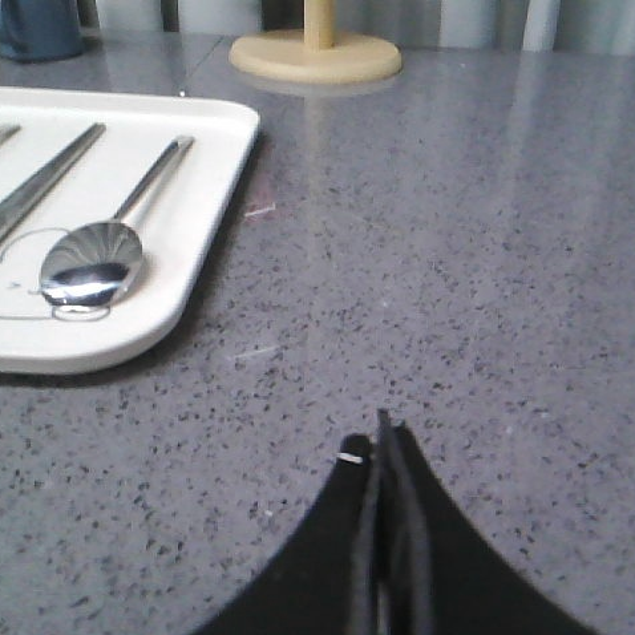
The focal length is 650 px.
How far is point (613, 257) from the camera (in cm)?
30.2
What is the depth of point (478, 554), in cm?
7.6
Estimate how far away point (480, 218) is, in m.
0.33
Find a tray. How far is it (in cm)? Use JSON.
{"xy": [5, 328], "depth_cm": 23.3}
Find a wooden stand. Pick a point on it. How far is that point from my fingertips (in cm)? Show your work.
Where the fingertips would meet: pixel (386, 483), depth ≈ 11.7 cm
Wooden stand: pixel (315, 53), depth ≈ 54.8 cm
Forward = object depth - fingertip depth = 54.8 - 11.7 = 43.1 cm
Right of the fingertips ≈ -4.8 cm
Down from the fingertips ≈ -24.0 cm
Distance = √(forward² + right² + down²) = √(43.1² + (-4.8)² + (-24.0)²) = 49.6 cm
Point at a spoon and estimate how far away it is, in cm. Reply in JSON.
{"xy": [90, 266], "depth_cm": 25.4}
